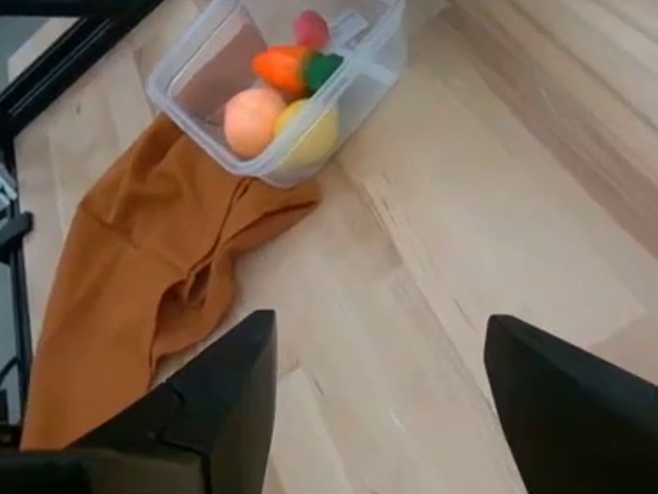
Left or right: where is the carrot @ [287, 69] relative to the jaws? left
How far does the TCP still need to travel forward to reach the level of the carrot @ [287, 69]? about 35.5cm
